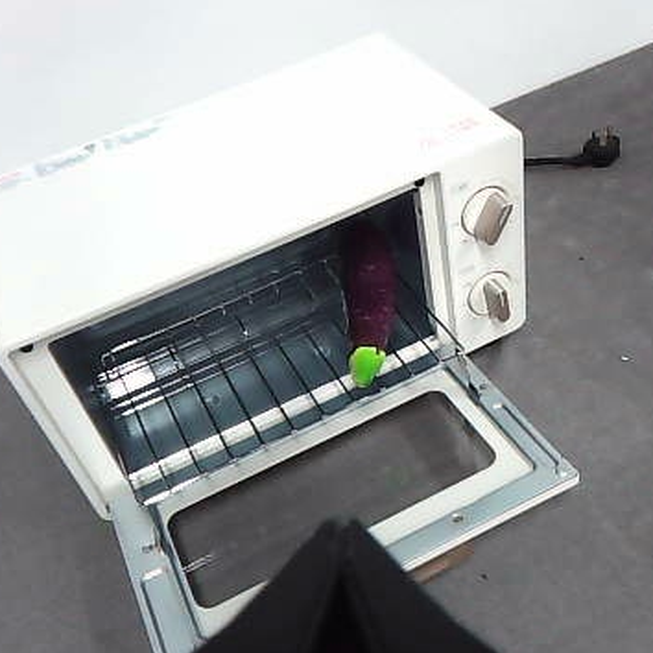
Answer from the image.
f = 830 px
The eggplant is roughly 3.6 centimeters across.
